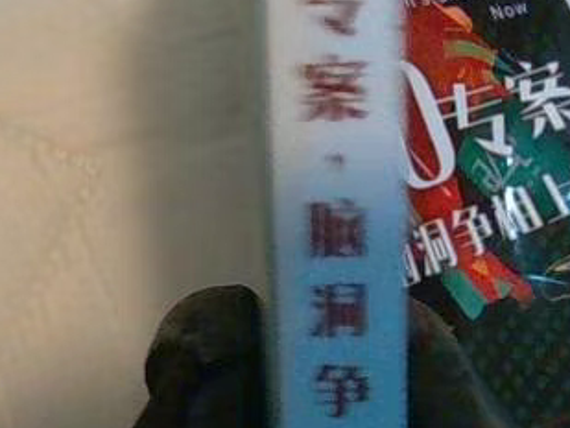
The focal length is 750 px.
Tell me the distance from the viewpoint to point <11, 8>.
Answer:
0.148 m
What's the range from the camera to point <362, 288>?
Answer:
0.061 m
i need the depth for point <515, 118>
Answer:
0.146 m
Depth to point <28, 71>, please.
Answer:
0.143 m
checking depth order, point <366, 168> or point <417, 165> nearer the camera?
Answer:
Point <366, 168>
